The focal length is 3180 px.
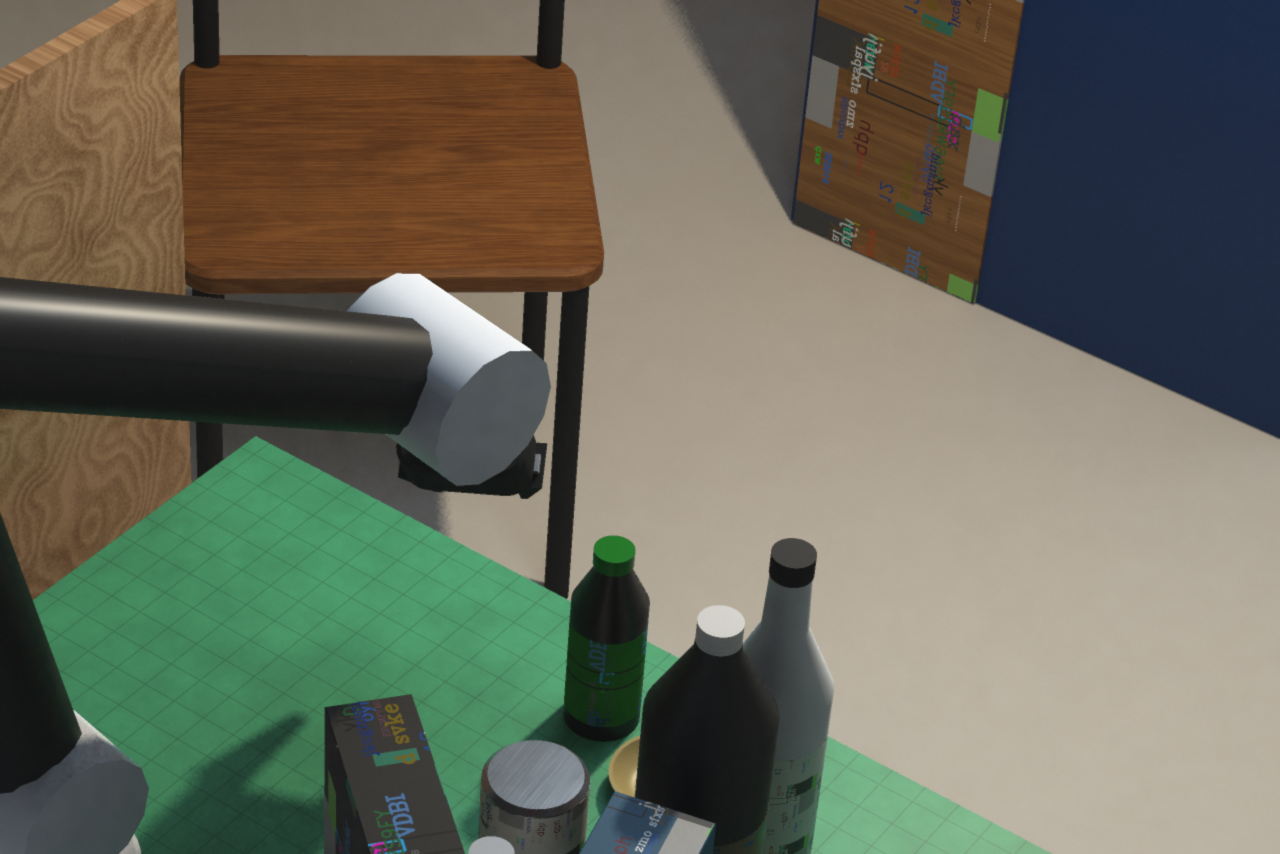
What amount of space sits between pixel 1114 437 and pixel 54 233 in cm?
177.9

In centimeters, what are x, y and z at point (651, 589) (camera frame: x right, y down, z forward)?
(1.3, 18.3, 357.4)

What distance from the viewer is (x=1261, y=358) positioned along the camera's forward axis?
3.819 meters

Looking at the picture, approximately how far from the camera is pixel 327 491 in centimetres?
254.3

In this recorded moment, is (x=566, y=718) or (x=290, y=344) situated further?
(x=566, y=718)

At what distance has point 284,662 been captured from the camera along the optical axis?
238.4cm

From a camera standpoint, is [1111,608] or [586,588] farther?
[1111,608]

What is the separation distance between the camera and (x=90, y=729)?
2106 mm

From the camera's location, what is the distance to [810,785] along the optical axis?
2.152m

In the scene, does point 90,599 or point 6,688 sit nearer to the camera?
point 6,688

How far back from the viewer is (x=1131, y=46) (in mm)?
3707

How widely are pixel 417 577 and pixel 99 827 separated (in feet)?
1.441

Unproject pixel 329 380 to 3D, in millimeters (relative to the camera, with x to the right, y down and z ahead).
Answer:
(-194, -29, 1990)

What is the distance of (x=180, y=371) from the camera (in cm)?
191.1

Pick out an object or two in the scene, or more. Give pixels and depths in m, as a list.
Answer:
- bottle (607, 645): 2.280 m

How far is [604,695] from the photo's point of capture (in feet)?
7.581

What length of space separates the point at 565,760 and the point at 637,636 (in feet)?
0.495

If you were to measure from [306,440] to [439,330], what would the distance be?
1.704 metres
